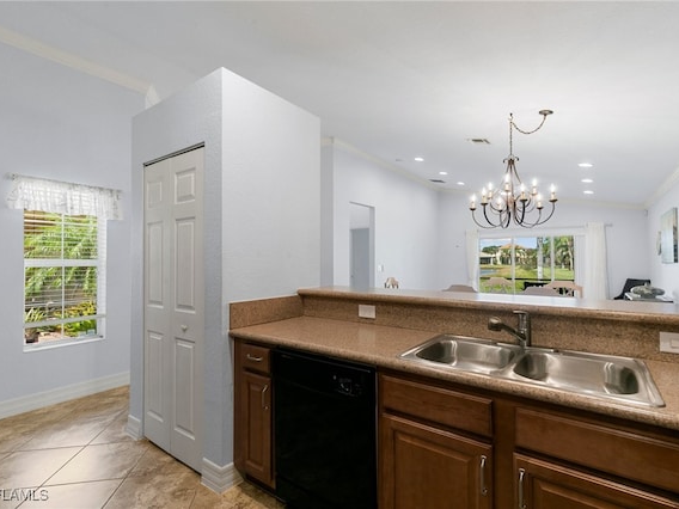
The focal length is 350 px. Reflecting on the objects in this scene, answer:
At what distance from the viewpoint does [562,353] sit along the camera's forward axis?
156cm

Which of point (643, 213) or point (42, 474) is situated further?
point (643, 213)

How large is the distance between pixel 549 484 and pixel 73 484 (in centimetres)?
246

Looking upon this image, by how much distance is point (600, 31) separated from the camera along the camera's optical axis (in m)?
1.91

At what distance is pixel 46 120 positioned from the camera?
329 cm

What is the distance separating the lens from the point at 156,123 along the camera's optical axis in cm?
246

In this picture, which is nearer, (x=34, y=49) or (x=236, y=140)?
(x=236, y=140)

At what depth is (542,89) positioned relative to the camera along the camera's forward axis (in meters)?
2.66

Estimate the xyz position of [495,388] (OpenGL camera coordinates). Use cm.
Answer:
(54, -46, -121)

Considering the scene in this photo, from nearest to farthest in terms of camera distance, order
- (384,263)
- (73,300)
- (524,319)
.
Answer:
1. (524,319)
2. (73,300)
3. (384,263)

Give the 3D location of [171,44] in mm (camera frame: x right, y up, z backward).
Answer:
(-1310, 1639, -2803)

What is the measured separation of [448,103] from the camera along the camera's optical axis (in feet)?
10.6

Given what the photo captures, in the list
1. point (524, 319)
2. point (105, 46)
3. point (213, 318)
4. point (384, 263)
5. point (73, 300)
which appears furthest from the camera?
point (384, 263)

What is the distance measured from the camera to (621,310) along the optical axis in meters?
1.52

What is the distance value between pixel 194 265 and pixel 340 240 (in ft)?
10.6

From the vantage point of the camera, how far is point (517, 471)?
46.1 inches

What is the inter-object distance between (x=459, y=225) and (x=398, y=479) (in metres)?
7.74

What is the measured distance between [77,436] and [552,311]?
326 centimetres

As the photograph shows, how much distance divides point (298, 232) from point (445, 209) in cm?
687

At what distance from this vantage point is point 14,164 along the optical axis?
3094 millimetres

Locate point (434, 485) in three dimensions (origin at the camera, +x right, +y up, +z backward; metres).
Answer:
(0.36, -0.88, -1.34)

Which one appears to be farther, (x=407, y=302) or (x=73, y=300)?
(x=73, y=300)

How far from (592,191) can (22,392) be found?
8.33 metres
